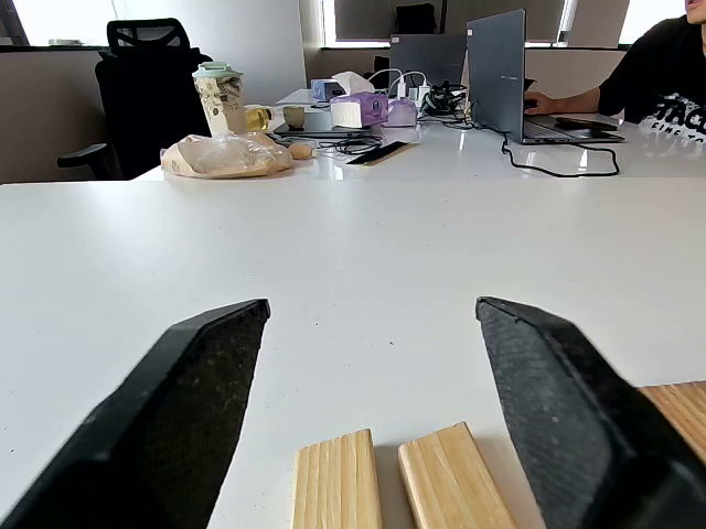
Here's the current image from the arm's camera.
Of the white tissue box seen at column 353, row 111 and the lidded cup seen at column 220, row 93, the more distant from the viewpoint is the white tissue box.
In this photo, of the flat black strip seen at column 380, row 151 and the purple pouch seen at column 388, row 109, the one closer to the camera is the flat black strip.
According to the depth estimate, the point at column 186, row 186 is 50.2 centimeters from the camera.
